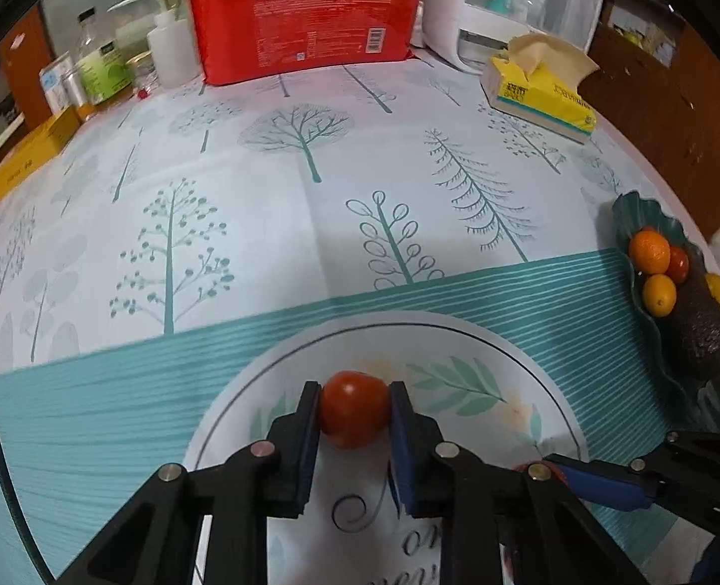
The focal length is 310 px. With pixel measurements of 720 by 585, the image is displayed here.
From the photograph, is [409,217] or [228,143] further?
[228,143]

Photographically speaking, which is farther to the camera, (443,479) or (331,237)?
(331,237)

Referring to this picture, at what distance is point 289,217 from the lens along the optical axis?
0.580ft

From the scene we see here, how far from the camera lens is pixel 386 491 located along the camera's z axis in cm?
10.7

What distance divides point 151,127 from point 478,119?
0.349 metres

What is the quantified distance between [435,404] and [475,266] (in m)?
0.082

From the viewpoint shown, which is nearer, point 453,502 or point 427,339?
point 453,502

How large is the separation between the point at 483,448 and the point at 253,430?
10.2 cm

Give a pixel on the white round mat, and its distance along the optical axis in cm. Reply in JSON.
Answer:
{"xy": [526, 370], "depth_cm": 13.8}

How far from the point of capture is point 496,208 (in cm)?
19.5

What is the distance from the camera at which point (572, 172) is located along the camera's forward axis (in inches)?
9.50

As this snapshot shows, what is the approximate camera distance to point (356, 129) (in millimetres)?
234

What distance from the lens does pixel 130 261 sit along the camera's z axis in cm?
15.6

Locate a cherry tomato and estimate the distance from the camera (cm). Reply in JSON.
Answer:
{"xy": [352, 409], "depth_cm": 10.1}

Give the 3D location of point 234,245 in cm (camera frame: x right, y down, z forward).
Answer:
(-7.1, -2.8, 16.4)

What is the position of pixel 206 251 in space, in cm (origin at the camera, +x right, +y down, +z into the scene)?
(-8.8, -2.5, 16.2)

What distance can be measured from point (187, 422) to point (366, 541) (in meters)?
0.094

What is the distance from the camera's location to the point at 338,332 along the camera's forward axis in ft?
0.466

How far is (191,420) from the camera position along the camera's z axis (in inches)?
4.53
